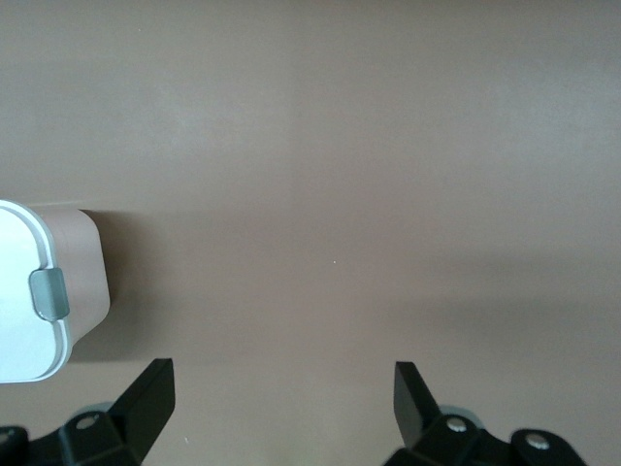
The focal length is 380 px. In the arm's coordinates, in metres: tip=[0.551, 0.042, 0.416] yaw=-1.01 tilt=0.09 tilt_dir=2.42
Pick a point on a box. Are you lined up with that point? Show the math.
Box: pixel (40, 302)
Spot straight below the gripper: (325, 234)
Offset right in the picture: about -0.343 m
Offset up in the picture: about -0.059 m
Picture right, in the arm's axes = (cos(yaw), sin(yaw)) = (cos(-1.01), sin(-1.01)) = (0.532, -0.847)
Picture up, in the arm's axes = (-sin(yaw), cos(yaw)) = (0.847, 0.532)
Move = offset right * picture right + offset up * picture up = -0.343 * (0.532, -0.847) + (-0.059) * (0.847, 0.532) = (-0.232, 0.259) m
Goal = tip + move = (0.551, 0.042) + (-0.232, 0.259) = (0.319, 0.301) m
Length of the move = sqrt((-0.232)^2 + 0.259^2) = 0.348 m
Lined up (within 0.02 m)? 0.348 >= 0.02, so no
